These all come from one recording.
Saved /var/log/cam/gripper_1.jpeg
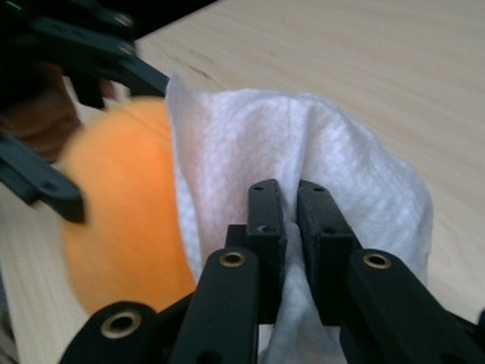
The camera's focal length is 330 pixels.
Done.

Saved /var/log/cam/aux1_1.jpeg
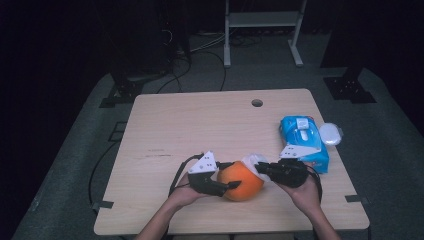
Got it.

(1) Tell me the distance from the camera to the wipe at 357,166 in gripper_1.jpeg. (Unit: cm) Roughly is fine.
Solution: 12 centimeters
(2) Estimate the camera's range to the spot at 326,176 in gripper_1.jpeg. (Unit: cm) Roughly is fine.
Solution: 12 centimeters
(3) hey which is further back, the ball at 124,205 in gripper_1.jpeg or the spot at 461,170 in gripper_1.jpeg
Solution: the spot at 461,170 in gripper_1.jpeg
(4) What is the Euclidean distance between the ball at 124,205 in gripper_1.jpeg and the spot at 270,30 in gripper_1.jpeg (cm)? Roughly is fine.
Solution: 40 centimeters
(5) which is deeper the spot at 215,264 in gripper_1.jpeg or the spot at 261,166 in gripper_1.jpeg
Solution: the spot at 261,166 in gripper_1.jpeg
